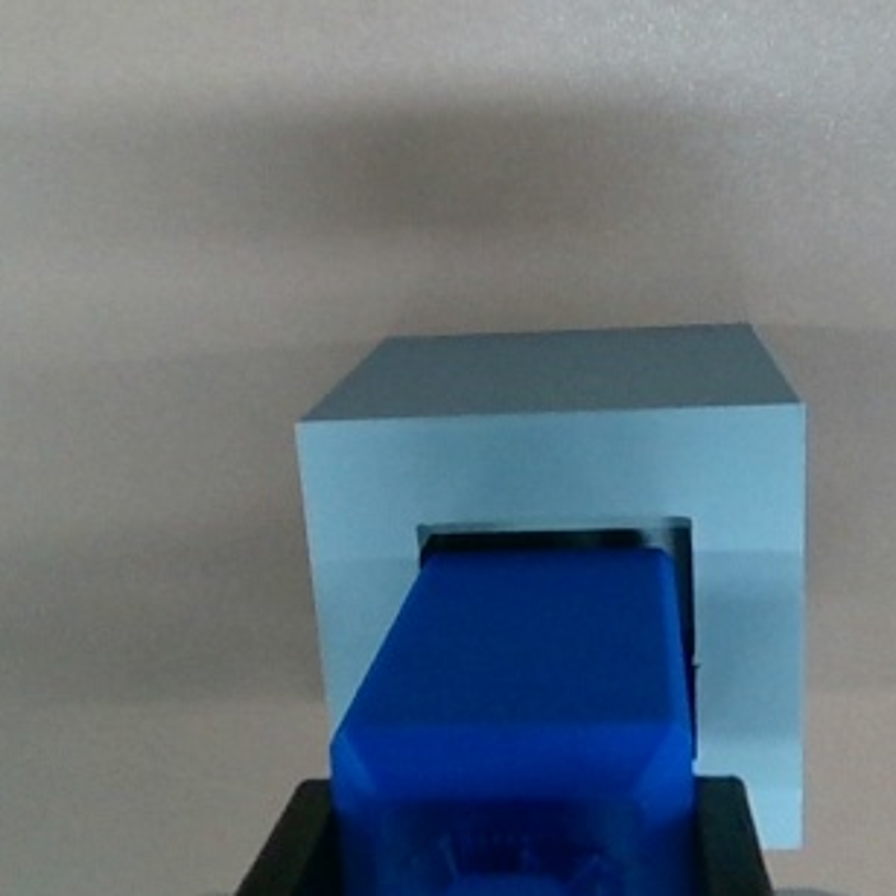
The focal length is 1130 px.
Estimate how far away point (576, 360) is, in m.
0.245
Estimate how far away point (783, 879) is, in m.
0.316
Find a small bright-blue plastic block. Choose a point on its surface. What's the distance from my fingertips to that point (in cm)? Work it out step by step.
Where the fingertips would meet: at (528, 806), depth ~ 15.5 cm
Small bright-blue plastic block: at (512, 745), depth ~ 14.2 cm
Forward = object depth - fingertip depth = 14.2 - 15.5 = -1.3 cm
Right of the fingertips ~ -0.1 cm
Down from the fingertips ~ -1.2 cm
Distance = sqrt(forward**2 + right**2 + down**2) = sqrt((-1.3)**2 + (-0.1)**2 + (-1.2)**2) = 1.8 cm
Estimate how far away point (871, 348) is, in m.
0.278
